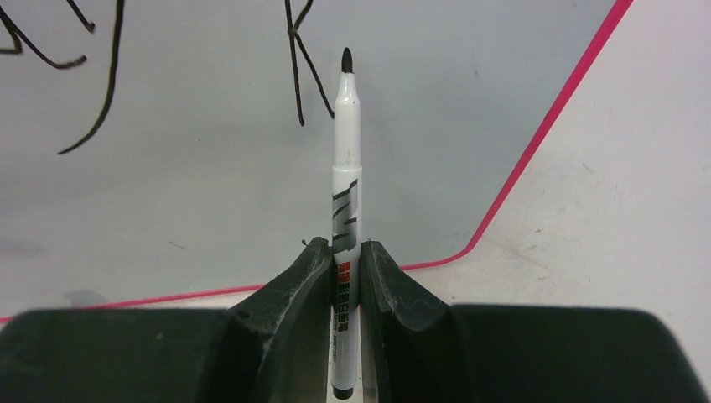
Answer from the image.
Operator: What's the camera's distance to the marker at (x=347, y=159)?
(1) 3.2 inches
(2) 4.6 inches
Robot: 2
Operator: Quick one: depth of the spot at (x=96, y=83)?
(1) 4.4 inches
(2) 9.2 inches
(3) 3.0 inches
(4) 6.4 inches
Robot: 1
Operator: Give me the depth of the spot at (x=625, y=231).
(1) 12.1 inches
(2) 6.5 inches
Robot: 1
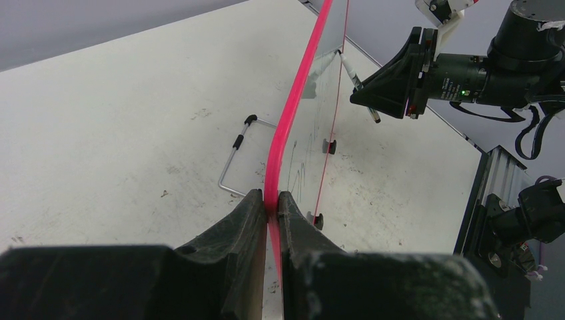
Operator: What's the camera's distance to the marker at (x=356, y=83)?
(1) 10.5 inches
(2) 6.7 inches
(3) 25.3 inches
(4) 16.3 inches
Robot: 4
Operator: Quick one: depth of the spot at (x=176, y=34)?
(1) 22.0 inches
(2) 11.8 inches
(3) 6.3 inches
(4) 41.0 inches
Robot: 1
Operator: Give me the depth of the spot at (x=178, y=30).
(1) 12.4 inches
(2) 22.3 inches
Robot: 2
